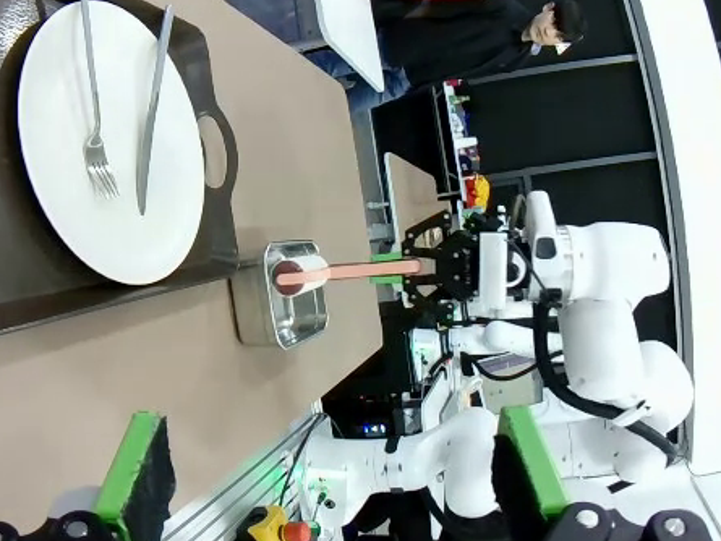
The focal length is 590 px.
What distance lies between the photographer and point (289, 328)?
766 mm

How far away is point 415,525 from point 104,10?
231.8 centimetres

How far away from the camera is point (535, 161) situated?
4564 mm

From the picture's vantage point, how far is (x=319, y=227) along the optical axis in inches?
39.22

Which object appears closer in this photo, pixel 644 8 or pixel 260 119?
pixel 260 119

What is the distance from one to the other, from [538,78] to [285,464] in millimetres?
4167

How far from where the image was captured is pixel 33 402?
0.370 metres

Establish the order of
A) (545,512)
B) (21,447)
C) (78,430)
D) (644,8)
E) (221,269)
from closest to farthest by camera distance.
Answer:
(545,512)
(21,447)
(78,430)
(221,269)
(644,8)

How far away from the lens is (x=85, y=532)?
10.9cm

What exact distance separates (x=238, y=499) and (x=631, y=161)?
14.375ft

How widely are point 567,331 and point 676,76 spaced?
4.254 m

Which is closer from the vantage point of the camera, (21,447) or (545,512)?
(545,512)

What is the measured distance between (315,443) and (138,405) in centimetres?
73.6

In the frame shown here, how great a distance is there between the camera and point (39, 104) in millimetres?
382

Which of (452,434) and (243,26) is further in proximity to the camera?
(452,434)

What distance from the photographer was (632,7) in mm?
4051

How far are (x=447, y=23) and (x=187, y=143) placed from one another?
2.141 meters

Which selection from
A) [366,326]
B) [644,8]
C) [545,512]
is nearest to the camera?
[545,512]

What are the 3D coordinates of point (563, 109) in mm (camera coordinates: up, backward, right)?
(1283, -4429, 1639)

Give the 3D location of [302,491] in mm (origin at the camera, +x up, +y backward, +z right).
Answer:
(-439, -1110, -112)

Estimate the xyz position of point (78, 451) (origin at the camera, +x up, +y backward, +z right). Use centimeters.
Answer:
(-14.2, -40.5, -21.6)

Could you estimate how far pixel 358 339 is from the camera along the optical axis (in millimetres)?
1135

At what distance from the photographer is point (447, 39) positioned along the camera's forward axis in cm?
243.6
